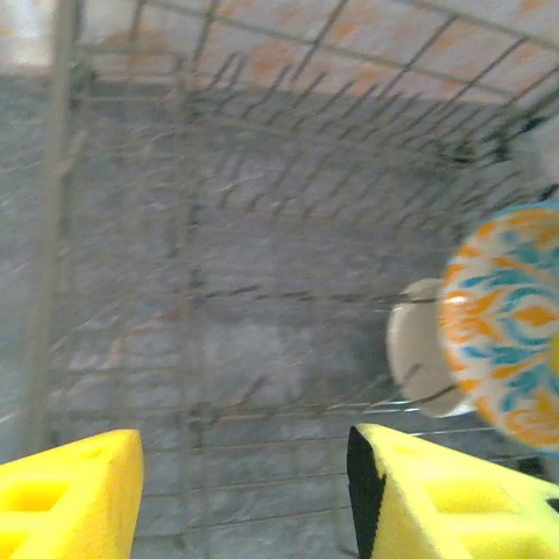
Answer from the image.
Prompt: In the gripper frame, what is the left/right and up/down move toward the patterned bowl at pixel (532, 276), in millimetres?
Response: The gripper should go 161 millimetres right and 37 millimetres down.

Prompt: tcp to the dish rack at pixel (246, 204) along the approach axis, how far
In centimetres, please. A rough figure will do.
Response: That'd be 39 centimetres.

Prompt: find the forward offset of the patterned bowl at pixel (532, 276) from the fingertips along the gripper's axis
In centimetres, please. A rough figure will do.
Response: 16 centimetres from the fingertips.

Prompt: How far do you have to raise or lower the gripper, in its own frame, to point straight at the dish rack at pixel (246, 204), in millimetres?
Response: The up/down offset of the dish rack at pixel (246, 204) from the tool axis, in the tool frame, is 64 millimetres down.

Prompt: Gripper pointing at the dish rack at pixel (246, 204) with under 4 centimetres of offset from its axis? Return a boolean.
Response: False

